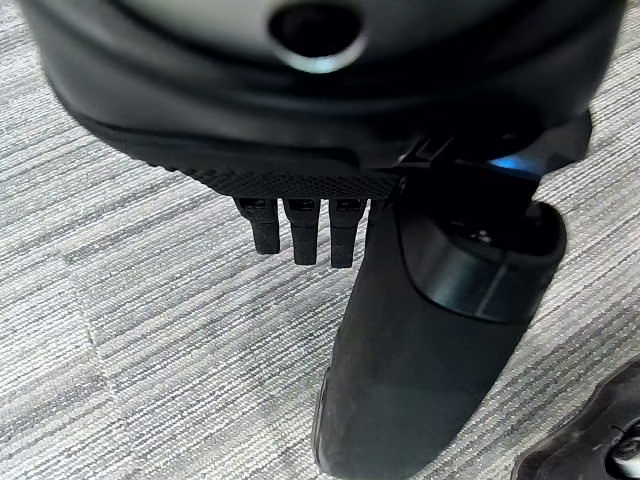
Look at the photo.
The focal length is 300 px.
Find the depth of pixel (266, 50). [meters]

Relative to the camera, pixel (266, 50) sits at a depth of 0.045 m.

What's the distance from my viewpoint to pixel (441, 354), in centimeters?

Pixel (441, 354) lies at roughly 6.7 cm from the camera.

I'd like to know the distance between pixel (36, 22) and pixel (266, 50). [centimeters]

A string stretched from pixel (36, 22) to pixel (266, 50) would measure 3.7 cm.

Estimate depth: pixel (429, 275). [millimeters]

The range from the camera to pixel (429, 275) is 59 mm.

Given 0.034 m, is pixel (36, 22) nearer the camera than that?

no

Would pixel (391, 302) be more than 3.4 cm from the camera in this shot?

yes

